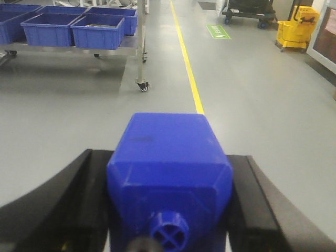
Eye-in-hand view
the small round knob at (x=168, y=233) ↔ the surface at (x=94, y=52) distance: 2.1 metres
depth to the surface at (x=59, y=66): 2.6 metres
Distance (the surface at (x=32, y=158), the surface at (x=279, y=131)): 1.6 metres
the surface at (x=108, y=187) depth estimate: 0.1 metres
